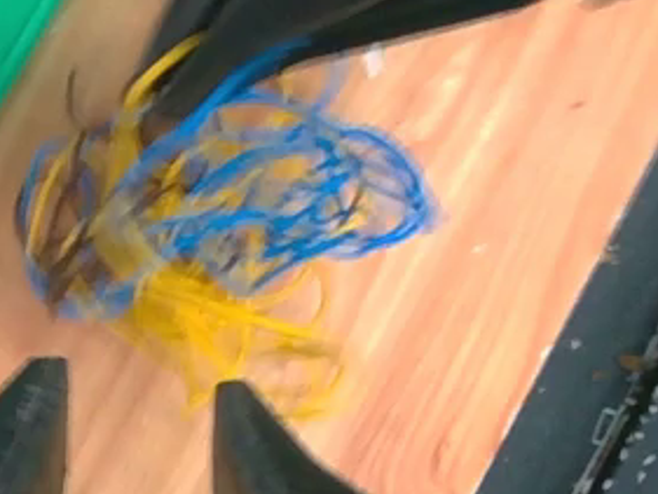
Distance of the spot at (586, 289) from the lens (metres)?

0.375

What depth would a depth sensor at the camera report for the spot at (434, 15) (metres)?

0.193

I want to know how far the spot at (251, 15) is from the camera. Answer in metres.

0.160

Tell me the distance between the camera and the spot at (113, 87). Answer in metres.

0.341

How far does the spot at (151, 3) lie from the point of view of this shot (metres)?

0.343

